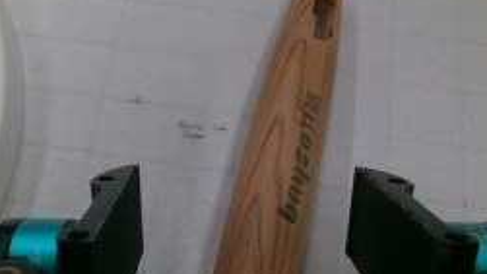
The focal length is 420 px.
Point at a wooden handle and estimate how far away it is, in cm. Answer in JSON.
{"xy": [259, 259], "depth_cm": 10.3}
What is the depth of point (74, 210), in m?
0.129
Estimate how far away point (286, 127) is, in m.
0.113
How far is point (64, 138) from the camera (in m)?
0.135
